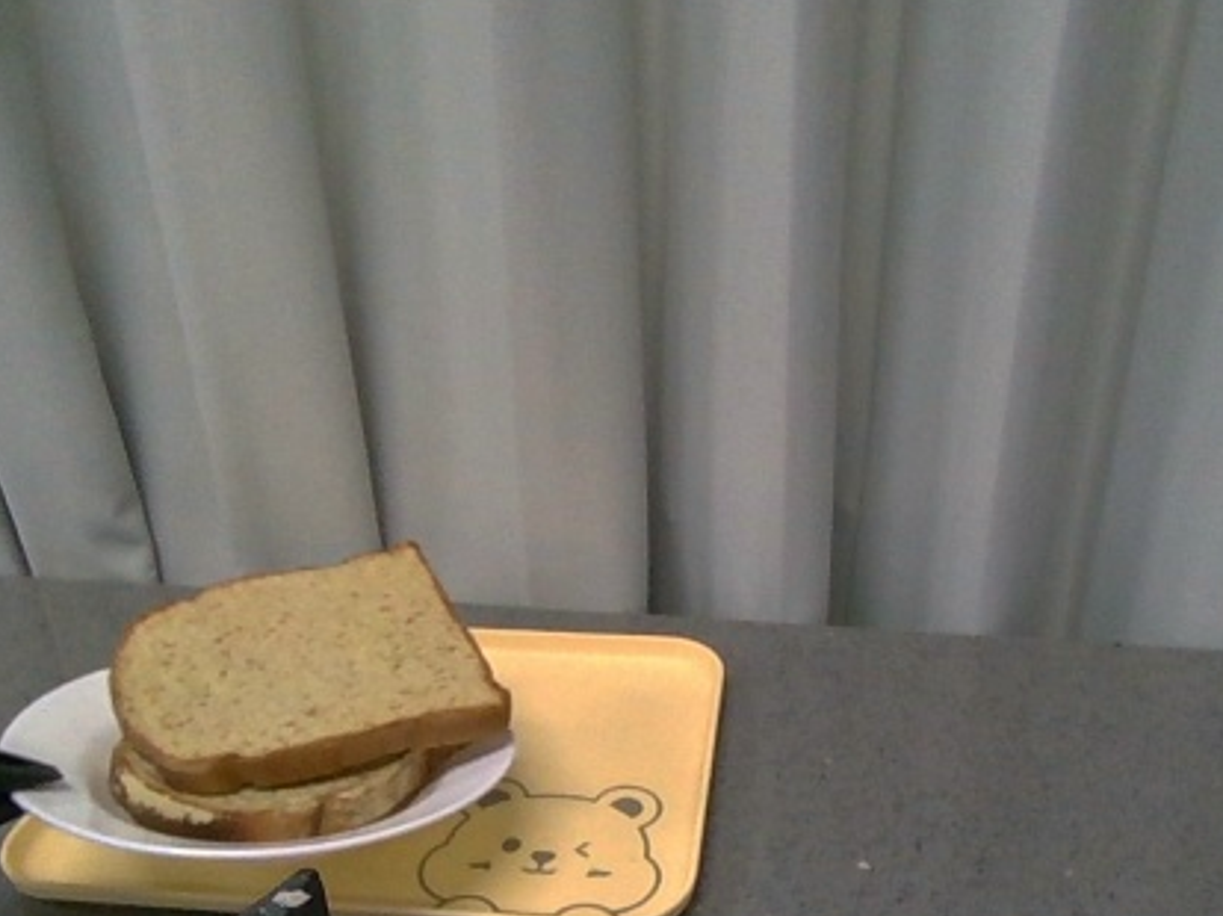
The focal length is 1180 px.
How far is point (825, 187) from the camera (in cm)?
60.0
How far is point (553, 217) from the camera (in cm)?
59.7
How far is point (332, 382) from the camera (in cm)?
66.0
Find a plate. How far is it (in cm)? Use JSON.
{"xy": [63, 728], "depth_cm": 49.3}
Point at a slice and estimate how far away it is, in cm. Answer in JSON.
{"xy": [299, 675], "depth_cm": 48.0}
